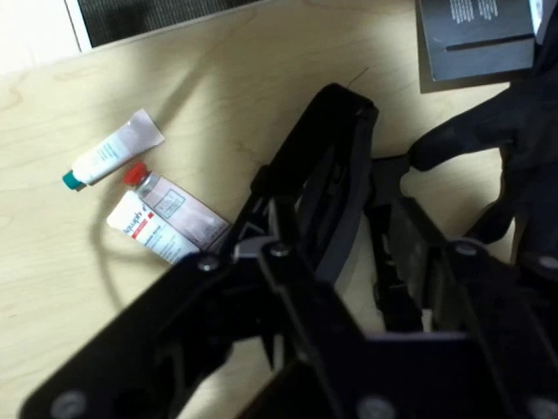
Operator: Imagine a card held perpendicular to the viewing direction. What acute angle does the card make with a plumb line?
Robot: around 72 deg
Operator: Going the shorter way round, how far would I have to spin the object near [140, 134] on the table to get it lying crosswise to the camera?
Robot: around 31 deg
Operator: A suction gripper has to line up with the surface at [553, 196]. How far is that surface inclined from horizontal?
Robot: around 55 deg
